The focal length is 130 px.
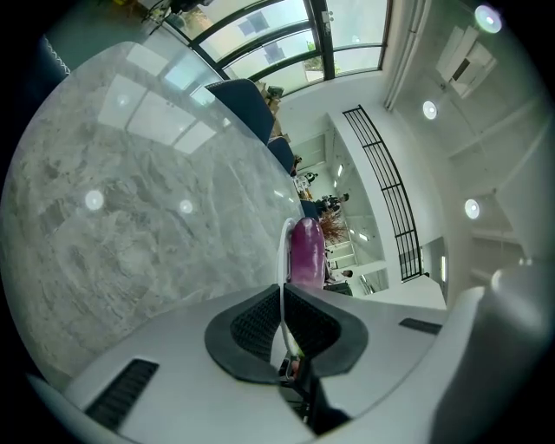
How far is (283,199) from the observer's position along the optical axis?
2.000 feet

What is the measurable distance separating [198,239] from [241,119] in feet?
1.68

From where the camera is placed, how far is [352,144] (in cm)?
361.8

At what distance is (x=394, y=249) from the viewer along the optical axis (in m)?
3.28

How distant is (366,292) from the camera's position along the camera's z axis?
4.77m

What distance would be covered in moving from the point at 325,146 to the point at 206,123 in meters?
6.61

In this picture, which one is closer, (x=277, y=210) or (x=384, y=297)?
(x=277, y=210)

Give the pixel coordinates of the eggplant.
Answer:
(306, 252)

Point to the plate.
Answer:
(282, 259)

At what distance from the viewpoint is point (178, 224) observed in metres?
0.13

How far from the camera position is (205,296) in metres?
0.13

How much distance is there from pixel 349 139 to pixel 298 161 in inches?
112.86

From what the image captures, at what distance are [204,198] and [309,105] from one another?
4.92 meters

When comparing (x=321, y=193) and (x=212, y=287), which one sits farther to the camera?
(x=321, y=193)

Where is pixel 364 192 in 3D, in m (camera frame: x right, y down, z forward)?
(2.673, -0.889, 3.664)

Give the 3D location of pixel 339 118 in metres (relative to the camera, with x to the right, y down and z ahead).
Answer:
(2.113, -3.632, 3.695)

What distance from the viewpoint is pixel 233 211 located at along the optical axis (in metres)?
0.24

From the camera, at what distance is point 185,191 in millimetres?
149

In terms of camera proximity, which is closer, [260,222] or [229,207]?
[229,207]
